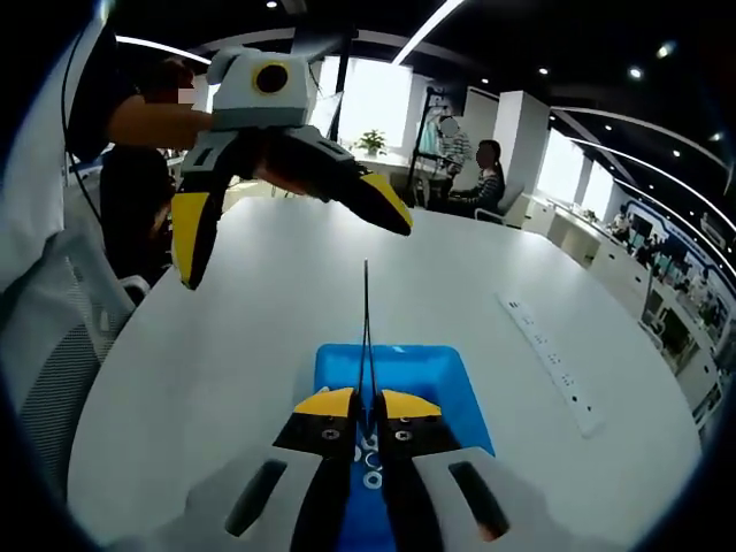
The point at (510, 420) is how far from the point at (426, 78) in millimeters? 4806 millimetres
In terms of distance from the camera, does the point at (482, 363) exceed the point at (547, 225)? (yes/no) No
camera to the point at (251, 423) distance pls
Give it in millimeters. 161 millimetres
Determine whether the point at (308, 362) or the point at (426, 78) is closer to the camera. The point at (308, 362)
